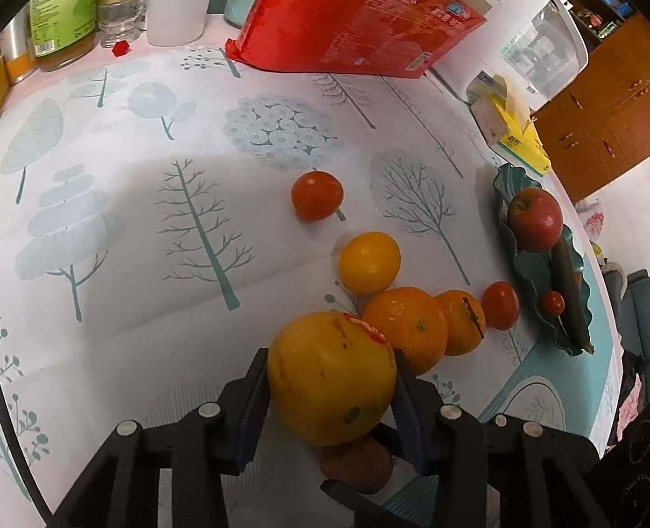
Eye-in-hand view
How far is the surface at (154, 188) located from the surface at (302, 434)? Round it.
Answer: 14 centimeters
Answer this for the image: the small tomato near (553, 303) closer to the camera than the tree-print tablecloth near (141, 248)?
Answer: Nope
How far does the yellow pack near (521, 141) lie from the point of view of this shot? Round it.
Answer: 31 centimeters
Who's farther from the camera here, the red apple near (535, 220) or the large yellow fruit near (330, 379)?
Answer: The red apple
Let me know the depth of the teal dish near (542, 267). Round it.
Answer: 27 centimeters
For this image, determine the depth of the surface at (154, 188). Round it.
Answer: 14 centimeters
